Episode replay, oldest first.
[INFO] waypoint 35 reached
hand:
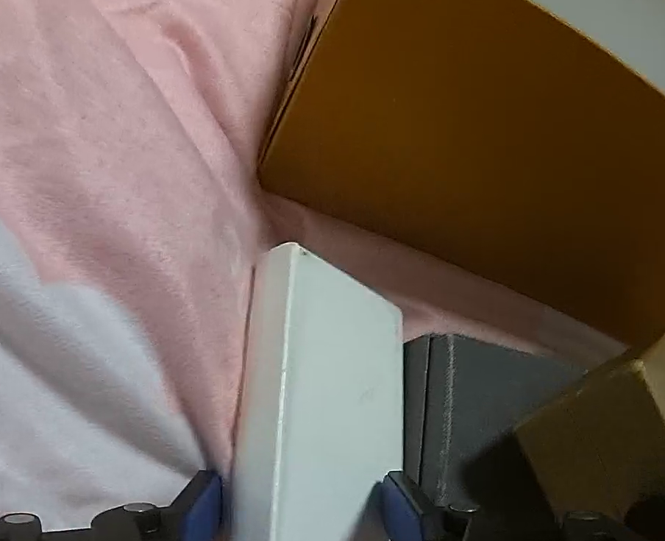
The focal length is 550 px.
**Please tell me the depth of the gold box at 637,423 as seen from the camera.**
14.0 cm.

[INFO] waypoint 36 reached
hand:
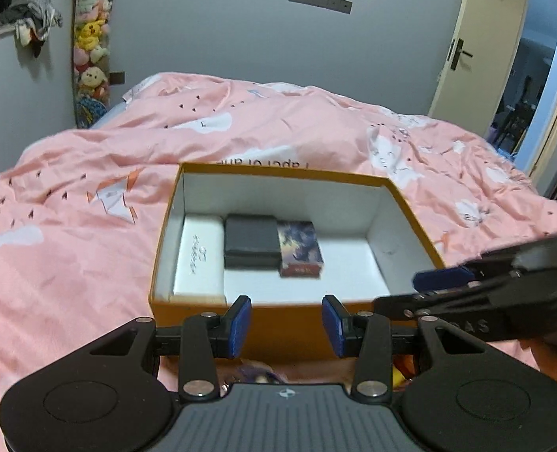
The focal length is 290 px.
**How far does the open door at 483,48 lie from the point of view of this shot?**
153.0 cm.

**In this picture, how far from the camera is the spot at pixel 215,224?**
40.8 cm.

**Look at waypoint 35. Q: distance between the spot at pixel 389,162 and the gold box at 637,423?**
12.2 cm.

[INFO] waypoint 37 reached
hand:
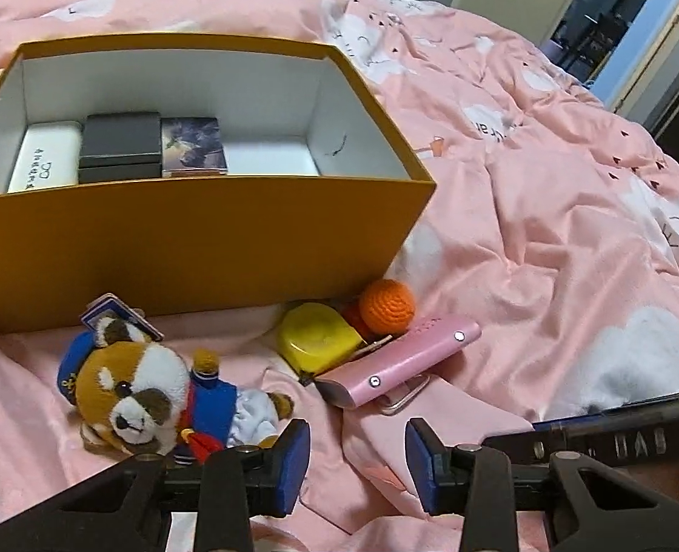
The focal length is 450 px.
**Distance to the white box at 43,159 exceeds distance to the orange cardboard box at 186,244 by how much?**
6.2 cm.

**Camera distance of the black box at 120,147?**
34.3 cm.

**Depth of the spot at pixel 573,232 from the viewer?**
35.5 cm.

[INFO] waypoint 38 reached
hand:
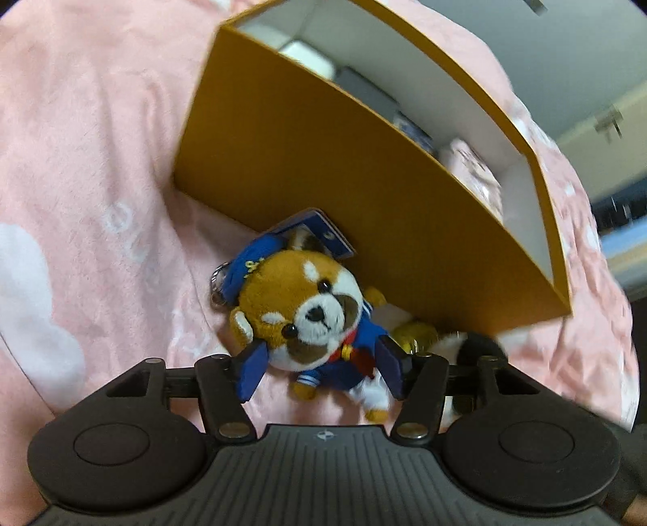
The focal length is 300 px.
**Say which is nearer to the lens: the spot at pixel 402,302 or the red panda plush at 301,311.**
The red panda plush at 301,311.

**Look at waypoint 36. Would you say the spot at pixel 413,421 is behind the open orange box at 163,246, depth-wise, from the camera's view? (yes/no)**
No.

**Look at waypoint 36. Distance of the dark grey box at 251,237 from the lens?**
39.6 cm.

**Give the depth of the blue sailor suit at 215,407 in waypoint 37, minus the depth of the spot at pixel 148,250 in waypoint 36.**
-12.7 cm.

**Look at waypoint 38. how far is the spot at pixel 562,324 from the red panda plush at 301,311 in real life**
33.8 cm.

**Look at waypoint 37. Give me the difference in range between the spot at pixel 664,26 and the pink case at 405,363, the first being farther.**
200.1 cm.

